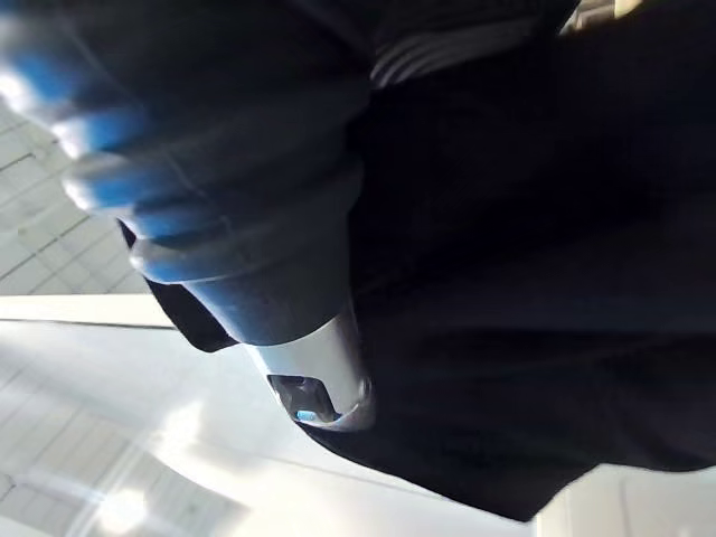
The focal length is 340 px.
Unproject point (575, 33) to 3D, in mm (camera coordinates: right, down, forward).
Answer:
(50, -56, 75)

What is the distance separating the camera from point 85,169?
0.062 meters

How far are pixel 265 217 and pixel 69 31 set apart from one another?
3.8cm

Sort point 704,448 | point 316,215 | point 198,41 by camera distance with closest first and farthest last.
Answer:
point 198,41, point 316,215, point 704,448

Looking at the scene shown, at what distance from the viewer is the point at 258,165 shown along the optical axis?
62 mm

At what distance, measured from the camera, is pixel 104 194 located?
64mm

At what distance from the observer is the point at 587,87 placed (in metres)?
0.079

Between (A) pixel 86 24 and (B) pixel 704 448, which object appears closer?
(A) pixel 86 24

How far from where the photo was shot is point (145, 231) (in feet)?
0.234

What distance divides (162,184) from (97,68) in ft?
0.076

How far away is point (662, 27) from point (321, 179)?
72 mm

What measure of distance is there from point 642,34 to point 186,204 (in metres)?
0.095

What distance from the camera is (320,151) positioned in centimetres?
6.7

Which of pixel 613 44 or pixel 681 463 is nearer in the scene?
pixel 613 44

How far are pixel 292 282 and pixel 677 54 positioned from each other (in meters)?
0.093

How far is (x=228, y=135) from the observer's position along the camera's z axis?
0.057 m

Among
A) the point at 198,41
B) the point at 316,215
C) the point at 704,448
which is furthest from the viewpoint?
the point at 704,448

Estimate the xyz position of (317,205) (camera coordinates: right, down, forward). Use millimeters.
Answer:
(-7, -16, 72)

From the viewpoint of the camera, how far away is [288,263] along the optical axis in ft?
0.252

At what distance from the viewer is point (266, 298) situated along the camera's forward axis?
79 mm

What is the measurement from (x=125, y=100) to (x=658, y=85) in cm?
10.5

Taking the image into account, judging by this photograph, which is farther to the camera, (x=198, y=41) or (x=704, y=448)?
(x=704, y=448)

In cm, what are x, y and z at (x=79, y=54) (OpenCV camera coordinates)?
(-4.3, -3.6, 5.3)
